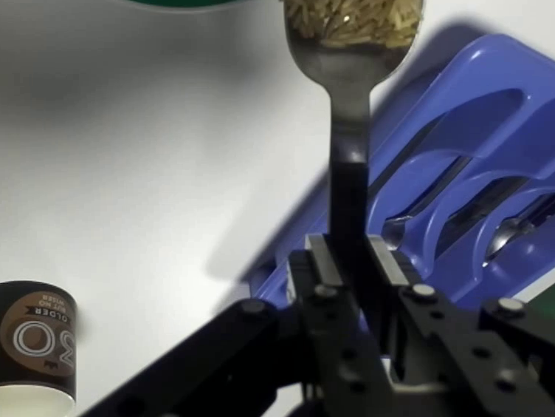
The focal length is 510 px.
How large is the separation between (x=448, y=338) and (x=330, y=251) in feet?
0.18

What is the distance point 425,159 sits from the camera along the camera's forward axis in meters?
0.39

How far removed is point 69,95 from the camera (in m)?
0.29

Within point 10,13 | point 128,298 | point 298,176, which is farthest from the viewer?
point 128,298

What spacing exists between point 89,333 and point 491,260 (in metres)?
0.41

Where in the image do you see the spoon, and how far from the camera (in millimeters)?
[351,95], 158 millimeters

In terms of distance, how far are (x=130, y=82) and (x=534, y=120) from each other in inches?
11.06

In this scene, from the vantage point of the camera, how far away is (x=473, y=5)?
1.017ft

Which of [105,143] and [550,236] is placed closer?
[105,143]

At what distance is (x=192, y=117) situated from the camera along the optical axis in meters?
0.32

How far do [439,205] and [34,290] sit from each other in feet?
1.13

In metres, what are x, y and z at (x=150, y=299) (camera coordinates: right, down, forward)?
(-0.117, 0.083, 0.459)

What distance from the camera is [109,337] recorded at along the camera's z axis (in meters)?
0.49

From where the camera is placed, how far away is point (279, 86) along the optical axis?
0.32 meters

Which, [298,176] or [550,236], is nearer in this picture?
[298,176]

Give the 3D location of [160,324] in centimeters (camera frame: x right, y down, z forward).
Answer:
(-11.6, 11.6, 49.6)

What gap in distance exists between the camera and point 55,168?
0.32 meters

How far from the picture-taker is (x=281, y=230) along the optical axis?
429 millimetres

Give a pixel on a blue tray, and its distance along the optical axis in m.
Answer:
(488, 55), 0.282 m
